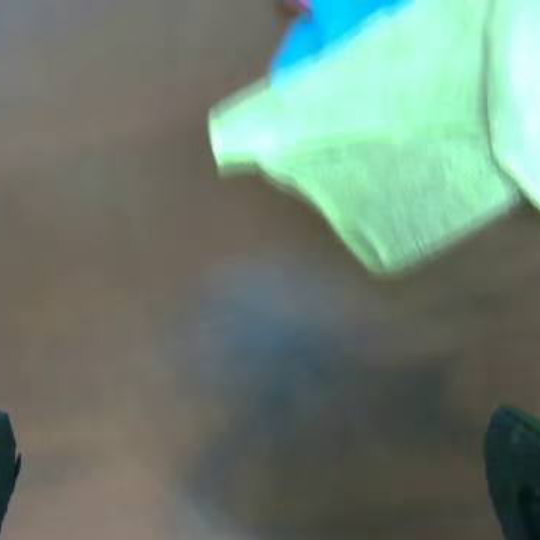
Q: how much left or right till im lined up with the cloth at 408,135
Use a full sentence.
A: The off-center distance of the cloth at 408,135 from the gripper centerline is 8.0 cm right.
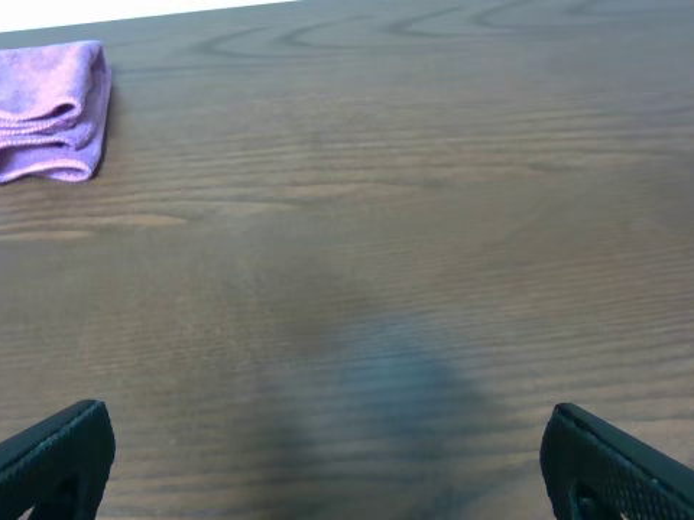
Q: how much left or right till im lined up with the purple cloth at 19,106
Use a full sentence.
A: The off-center distance of the purple cloth at 19,106 from the gripper centerline is 21.5 cm left.
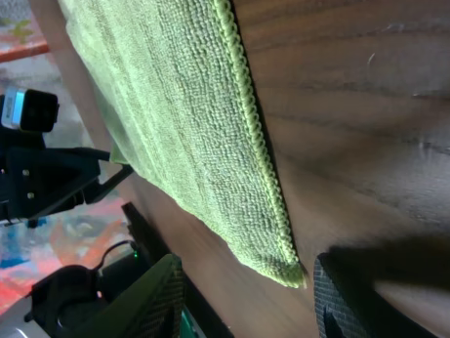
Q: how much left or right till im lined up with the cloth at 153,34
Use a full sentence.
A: The off-center distance of the cloth at 153,34 from the gripper centerline is 3.7 cm left.
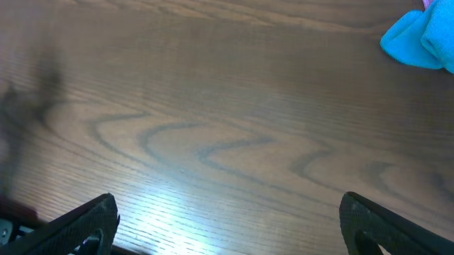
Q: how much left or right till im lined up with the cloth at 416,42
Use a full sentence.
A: The off-center distance of the cloth at 416,42 from the gripper centerline is 25.0 cm right.
